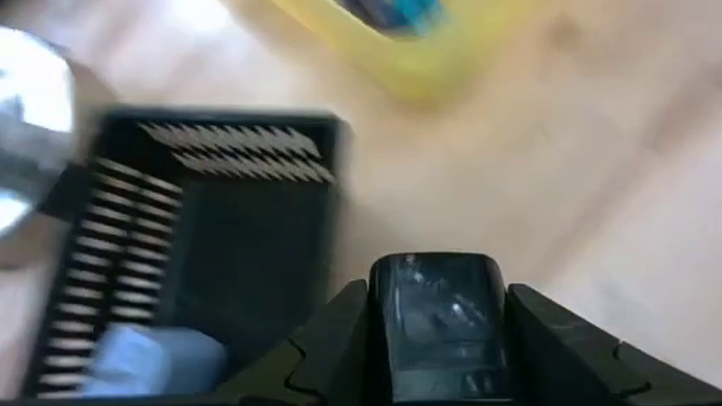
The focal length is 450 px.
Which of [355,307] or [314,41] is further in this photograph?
[314,41]

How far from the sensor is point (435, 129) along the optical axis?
0.756 ft

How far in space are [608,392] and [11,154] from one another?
28.5cm

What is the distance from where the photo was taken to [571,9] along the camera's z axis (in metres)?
0.227

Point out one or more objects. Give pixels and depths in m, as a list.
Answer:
- black plug block [437,324]: 0.093 m

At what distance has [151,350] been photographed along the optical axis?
191 millimetres

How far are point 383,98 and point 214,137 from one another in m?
0.088

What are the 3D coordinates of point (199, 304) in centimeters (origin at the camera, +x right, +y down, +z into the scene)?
(-8.2, 5.3, 23.6)

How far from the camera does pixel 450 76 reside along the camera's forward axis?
23.4 cm

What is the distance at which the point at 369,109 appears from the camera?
0.242 m

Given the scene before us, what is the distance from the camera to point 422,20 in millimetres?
226

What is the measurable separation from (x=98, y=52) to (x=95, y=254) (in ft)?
0.475

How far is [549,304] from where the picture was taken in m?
0.088

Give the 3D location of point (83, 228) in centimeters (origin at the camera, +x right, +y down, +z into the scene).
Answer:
(-12.5, 1.2, 21.3)

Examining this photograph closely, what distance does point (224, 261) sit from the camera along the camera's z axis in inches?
9.39

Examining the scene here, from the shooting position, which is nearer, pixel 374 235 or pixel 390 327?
pixel 390 327

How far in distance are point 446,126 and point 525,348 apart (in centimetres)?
16.1

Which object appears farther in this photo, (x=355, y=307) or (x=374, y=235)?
(x=374, y=235)
